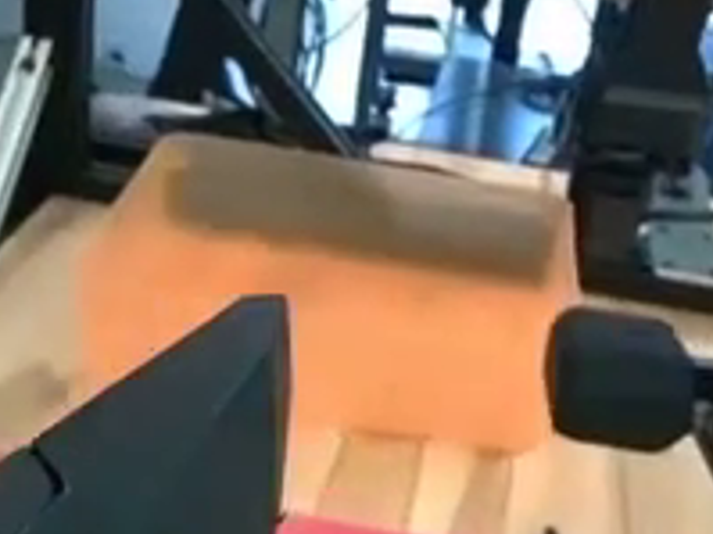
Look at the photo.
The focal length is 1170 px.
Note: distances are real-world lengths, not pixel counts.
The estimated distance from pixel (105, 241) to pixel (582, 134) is 28.6 centimeters.
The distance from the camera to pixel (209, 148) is 72.4 centimeters.
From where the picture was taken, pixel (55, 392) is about 60.4 centimeters away.
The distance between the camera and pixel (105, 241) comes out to 61.2 centimeters.
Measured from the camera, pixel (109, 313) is 58.6 centimeters away.
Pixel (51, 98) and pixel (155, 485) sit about 70.8 centimeters from each other.
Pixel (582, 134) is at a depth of 69.8 centimeters.
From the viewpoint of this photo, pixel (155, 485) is 7.1 centimeters away.
